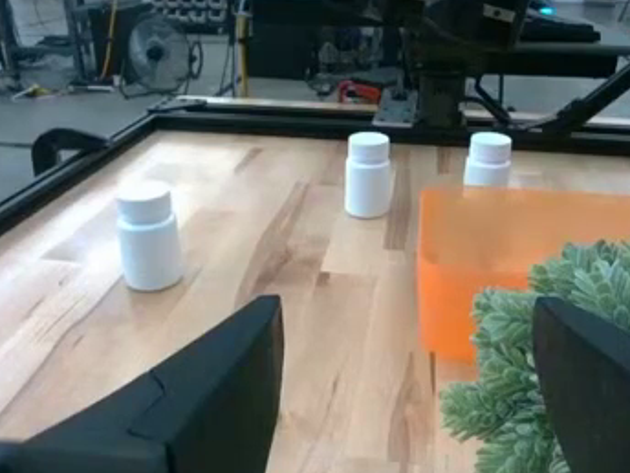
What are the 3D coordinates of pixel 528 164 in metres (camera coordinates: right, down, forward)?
(0.241, -0.082, 0.652)

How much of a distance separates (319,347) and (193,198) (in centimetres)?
24.2

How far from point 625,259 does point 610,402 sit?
0.135m

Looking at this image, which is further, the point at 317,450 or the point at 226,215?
the point at 226,215

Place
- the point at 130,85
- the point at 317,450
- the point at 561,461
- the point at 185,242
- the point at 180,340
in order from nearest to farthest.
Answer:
the point at 561,461 → the point at 317,450 → the point at 180,340 → the point at 185,242 → the point at 130,85

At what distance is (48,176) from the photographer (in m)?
0.565

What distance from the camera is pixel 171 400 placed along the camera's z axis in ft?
0.225

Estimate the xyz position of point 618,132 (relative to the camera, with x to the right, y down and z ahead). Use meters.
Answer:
(0.378, -0.129, 0.709)

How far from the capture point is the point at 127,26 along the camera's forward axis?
133.17 inches

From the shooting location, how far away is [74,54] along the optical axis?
342.7 cm

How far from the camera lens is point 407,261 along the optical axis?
0.453 meters

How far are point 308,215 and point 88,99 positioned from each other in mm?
3170

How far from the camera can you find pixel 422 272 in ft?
1.116

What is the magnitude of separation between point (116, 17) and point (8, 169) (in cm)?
125.3

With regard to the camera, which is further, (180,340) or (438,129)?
(438,129)

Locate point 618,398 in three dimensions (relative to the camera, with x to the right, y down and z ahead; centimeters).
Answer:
(4.0, 2.1, 7.5)

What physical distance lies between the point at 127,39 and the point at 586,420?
144.55 inches

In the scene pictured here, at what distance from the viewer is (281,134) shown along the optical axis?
2.337ft

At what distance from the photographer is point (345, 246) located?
470 millimetres

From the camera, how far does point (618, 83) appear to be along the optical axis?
665 millimetres

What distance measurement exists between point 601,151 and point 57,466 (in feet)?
2.417

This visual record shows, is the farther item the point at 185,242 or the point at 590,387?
the point at 185,242

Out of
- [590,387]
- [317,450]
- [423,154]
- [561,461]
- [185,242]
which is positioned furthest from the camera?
[423,154]
